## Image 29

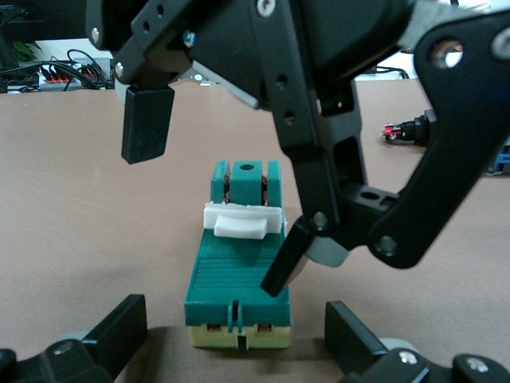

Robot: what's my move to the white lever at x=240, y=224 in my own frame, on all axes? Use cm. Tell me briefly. You'd move 0 cm to the right, 5 cm up and 2 cm back.
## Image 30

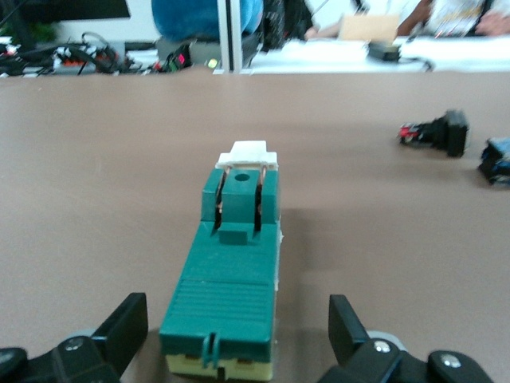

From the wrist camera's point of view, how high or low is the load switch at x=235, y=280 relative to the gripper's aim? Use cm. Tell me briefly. The load switch at x=235, y=280 is 3 cm up.
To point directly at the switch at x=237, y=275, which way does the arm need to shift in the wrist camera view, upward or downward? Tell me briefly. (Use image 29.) Up, in the image.
